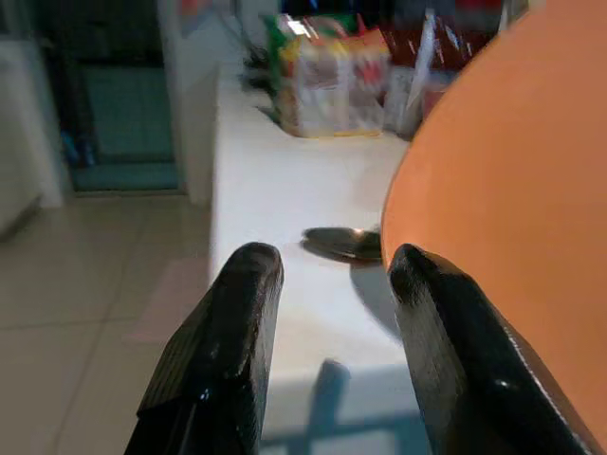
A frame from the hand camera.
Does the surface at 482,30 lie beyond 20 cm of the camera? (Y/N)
Y

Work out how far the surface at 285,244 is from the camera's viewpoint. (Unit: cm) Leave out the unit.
26.5

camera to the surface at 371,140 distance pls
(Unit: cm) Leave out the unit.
55.7

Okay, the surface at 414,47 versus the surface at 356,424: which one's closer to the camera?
surface at 356,424

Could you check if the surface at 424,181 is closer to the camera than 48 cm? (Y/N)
Y

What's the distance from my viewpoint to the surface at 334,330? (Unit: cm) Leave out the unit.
19.2

